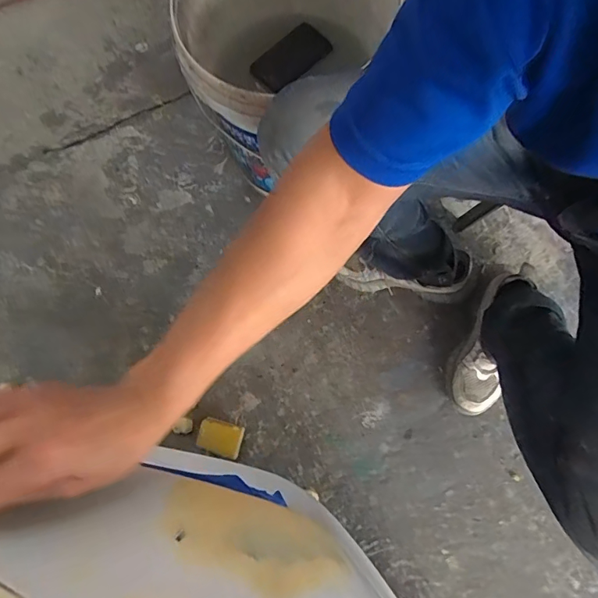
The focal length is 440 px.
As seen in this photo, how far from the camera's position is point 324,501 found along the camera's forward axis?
0.786 meters

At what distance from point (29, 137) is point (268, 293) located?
0.913m

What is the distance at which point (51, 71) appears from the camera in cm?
100.2

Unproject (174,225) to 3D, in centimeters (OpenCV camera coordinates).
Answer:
(-25.3, -15.0, 90.0)

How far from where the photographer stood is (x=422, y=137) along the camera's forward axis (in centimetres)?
27.4

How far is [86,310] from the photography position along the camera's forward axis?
34.00 inches

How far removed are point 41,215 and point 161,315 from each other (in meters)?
0.334

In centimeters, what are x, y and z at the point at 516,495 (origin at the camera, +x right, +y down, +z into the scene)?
(38.2, 34.5, 77.7)

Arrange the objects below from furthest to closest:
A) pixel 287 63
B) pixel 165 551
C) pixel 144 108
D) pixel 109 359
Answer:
pixel 144 108 > pixel 109 359 > pixel 287 63 > pixel 165 551

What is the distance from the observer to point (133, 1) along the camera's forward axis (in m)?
1.017

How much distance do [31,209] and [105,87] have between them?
1.028 feet

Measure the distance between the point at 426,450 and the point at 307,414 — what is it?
223 mm

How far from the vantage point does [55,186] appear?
3.028 feet

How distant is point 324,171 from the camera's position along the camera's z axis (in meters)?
0.308

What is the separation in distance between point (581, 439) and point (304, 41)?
0.710m

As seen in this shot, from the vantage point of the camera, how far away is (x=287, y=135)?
47.3 centimetres

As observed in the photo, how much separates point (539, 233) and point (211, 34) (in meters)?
0.690

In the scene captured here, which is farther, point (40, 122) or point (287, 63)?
point (40, 122)

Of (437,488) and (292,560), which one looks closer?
(292,560)

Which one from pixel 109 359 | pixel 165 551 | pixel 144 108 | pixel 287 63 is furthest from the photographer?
pixel 144 108

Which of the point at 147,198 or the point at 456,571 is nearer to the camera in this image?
the point at 456,571

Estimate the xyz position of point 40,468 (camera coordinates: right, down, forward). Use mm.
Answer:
(-155, 102, 266)

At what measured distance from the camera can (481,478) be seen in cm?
78.4
